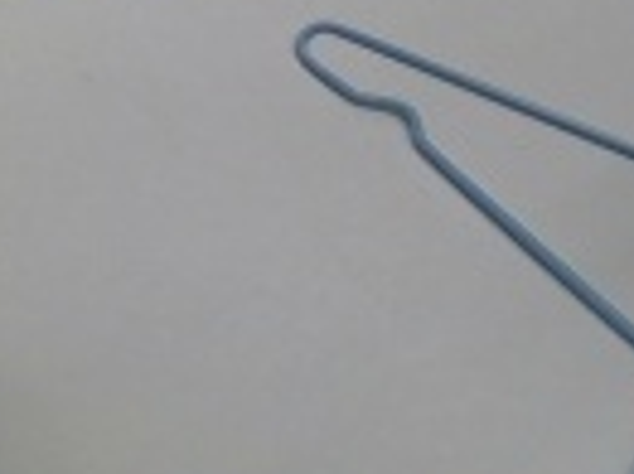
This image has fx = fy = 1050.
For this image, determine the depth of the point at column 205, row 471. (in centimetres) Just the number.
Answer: 28.4
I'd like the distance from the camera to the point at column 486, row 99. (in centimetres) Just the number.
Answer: 42.8
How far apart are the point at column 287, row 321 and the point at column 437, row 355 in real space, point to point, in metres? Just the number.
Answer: 0.046
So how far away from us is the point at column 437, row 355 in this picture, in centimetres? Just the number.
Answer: 32.4
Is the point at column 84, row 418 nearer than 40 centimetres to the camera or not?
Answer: yep
